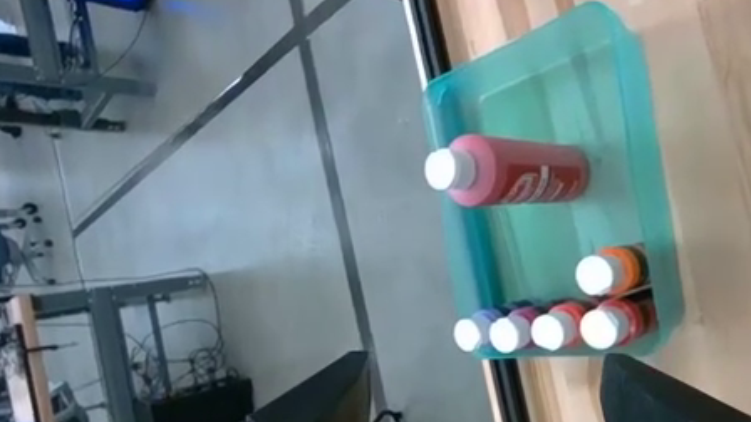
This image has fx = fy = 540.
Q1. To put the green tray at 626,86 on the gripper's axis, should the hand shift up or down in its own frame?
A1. up

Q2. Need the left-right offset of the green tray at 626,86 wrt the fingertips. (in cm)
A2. right by 12.6 cm

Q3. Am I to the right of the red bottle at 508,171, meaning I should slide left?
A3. nope

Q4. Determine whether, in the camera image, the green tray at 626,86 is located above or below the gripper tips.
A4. above

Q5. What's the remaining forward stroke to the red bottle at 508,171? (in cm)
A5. 28.6 cm

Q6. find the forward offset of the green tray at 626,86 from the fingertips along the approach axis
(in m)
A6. 0.342 m

